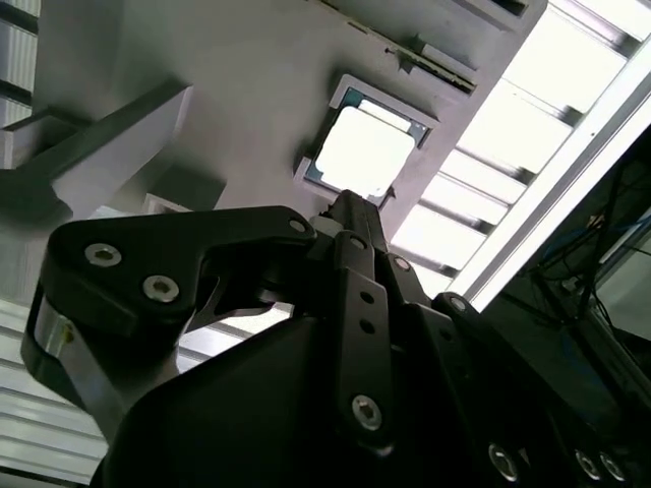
Straight-line distance, the cpu near (365,154) to the spot at (194,81): 4 inches.
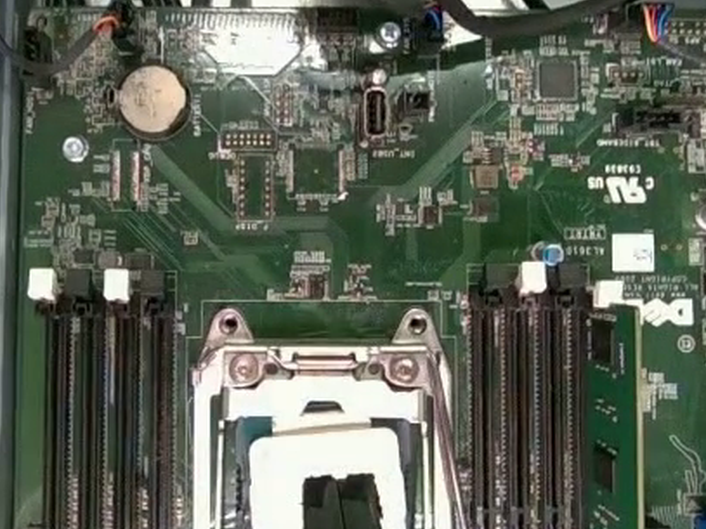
Straight-line distance, the motherboard near (318,146) to the cpu near (274,465): 4 inches.
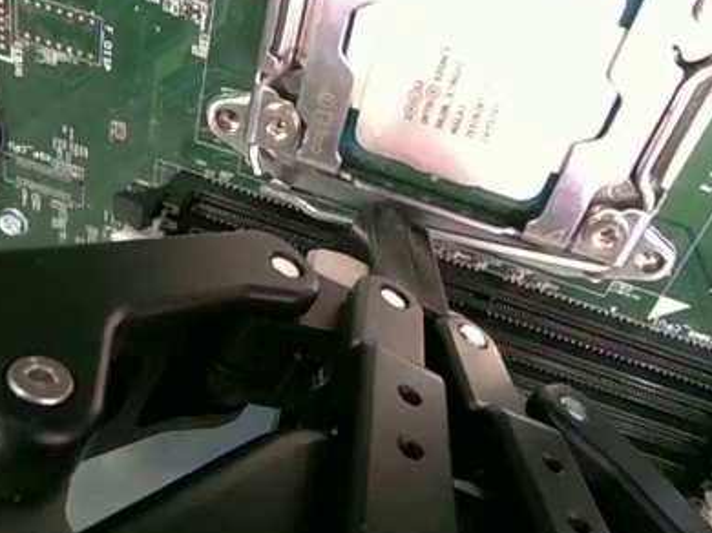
Straight-line distance, the cpu near (495,68) to the spot at (0,0): 4 inches.
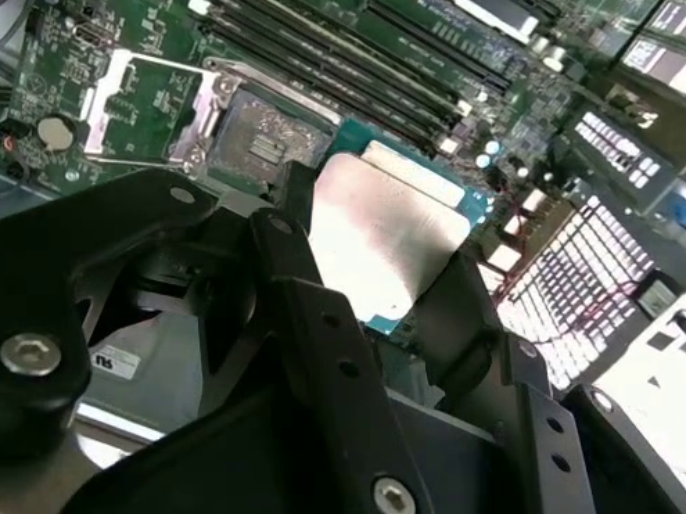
Straight-line distance, the cpu near (385,234) to the spot at (76,201): 3 inches.
